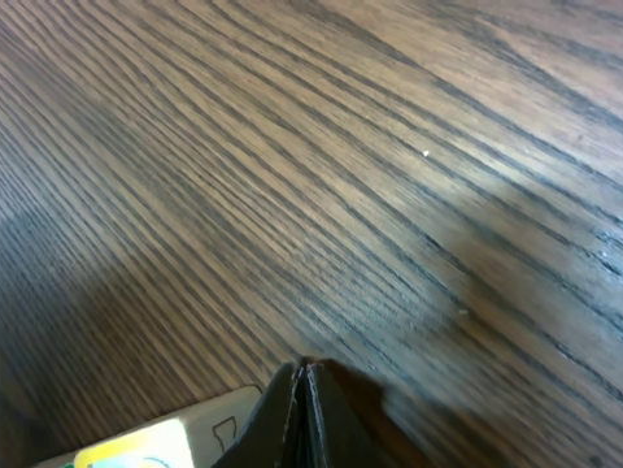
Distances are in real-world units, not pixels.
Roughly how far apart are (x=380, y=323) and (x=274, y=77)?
0.071m

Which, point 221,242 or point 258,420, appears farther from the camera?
point 221,242

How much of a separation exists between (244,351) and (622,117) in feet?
0.321

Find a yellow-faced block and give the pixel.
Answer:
[136,447]

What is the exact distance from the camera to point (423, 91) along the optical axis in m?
0.099

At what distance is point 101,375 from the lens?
0.125 m

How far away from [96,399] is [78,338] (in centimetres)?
2.0

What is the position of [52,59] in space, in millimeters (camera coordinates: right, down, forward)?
(-97, -65, 154)

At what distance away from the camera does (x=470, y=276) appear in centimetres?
9.0

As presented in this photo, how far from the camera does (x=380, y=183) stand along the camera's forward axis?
100 millimetres

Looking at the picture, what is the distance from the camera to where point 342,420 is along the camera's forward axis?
0.066m

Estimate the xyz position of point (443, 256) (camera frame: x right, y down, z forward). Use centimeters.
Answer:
(2.9, 0.5, 9.3)

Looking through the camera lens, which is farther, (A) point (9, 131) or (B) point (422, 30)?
(A) point (9, 131)

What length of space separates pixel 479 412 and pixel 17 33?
208 mm

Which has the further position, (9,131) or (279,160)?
(9,131)

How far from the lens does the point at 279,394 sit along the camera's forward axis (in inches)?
3.00

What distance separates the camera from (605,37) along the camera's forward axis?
86mm

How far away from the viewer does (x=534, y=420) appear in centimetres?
8.3
